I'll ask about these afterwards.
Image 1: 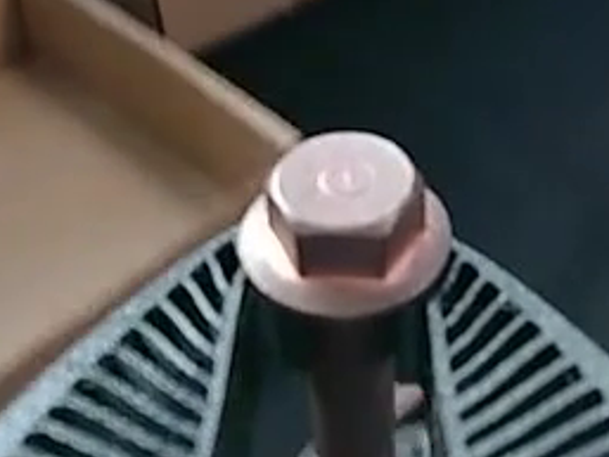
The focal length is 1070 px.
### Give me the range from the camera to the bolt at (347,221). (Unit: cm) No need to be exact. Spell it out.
Ten centimetres.

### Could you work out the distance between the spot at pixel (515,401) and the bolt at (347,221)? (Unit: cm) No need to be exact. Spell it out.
Two centimetres.

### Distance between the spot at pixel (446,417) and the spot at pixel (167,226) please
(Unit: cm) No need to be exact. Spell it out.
Twenty-six centimetres.

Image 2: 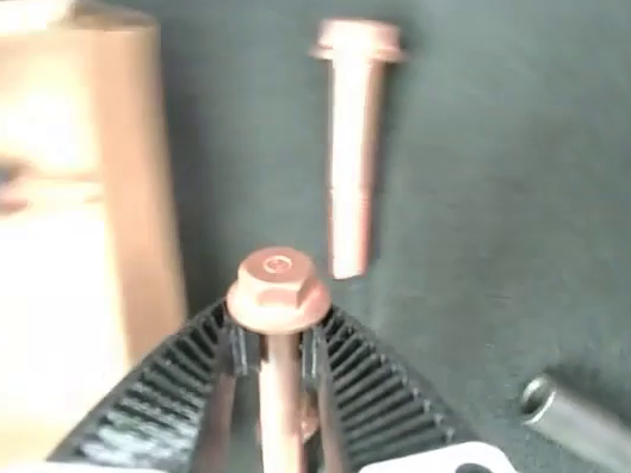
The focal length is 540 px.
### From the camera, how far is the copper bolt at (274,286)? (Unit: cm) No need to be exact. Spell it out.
Eleven centimetres.

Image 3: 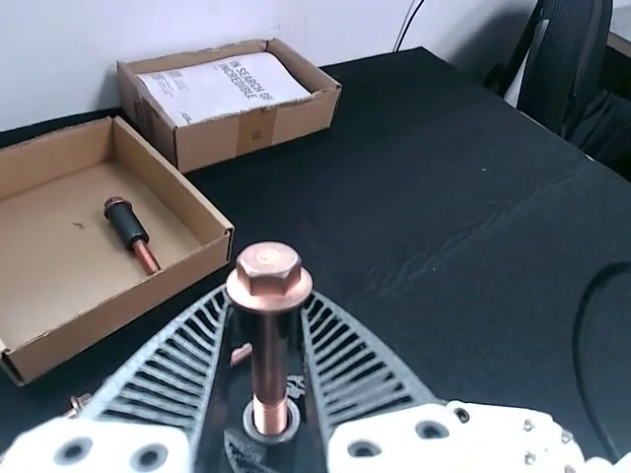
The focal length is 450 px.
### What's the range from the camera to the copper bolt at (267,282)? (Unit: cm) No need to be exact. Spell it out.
Eleven centimetres.

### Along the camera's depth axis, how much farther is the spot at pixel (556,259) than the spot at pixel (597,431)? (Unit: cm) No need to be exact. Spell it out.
Thirteen centimetres.

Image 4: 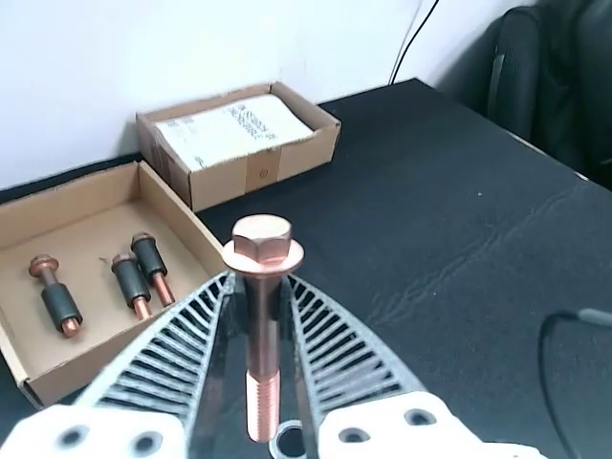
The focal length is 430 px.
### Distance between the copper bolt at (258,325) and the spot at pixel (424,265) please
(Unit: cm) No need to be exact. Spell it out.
Thirty-three centimetres.

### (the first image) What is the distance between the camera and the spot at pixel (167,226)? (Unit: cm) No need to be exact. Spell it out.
Thirty-four centimetres.

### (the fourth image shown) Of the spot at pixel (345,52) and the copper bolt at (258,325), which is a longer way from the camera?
The spot at pixel (345,52).

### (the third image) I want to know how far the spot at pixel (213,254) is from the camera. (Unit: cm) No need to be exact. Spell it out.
Thirty-one centimetres.

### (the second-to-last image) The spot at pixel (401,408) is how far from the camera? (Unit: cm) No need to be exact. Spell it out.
Eight centimetres.

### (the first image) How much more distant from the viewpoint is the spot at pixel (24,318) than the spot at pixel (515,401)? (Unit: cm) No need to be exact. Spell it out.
Twenty-three centimetres.

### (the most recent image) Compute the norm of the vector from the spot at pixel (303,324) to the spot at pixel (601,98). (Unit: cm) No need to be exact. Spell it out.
Eighty-five centimetres.

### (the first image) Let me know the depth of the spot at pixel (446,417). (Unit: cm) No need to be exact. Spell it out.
Nine centimetres.

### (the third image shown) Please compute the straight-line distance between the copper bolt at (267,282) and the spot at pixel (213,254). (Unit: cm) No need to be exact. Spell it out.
Twenty-one centimetres.

